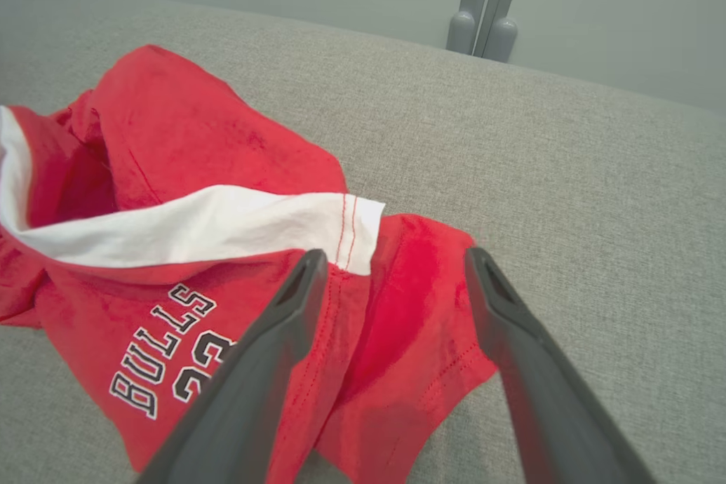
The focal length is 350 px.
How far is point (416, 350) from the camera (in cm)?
16.1
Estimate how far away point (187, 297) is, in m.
0.168
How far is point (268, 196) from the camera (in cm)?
15.0
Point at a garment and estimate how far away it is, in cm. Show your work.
Location: (159, 176)
Endpoints: (122, 436), (307, 142)
Size in pixels = √((307 − 122)² + (436 − 142)²) = 347 px
Real size ≈ 16.0 cm
Depth = focal length × real size / size in pixels = 350 × 16.0 / 347 = 16.1 cm
